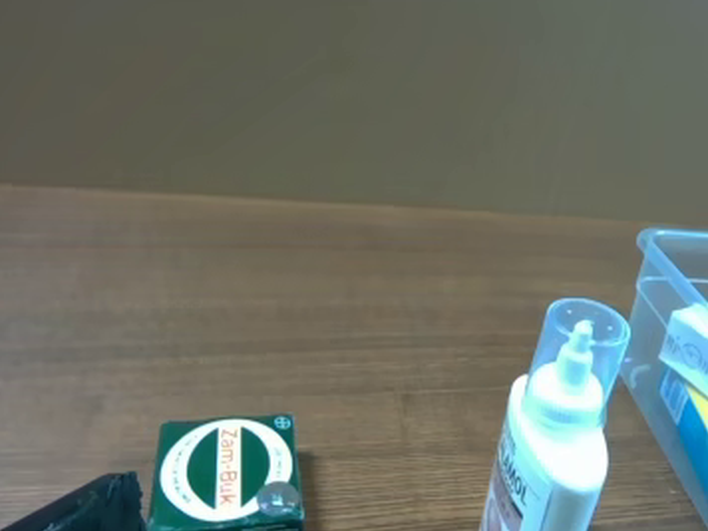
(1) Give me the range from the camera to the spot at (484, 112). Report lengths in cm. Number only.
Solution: 57.0
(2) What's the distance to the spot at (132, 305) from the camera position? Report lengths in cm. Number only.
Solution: 45.3
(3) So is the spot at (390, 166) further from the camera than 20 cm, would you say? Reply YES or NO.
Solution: YES
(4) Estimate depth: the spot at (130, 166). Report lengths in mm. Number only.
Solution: 592
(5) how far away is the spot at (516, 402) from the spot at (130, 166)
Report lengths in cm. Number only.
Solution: 45.6
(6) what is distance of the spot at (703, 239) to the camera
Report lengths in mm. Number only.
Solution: 378
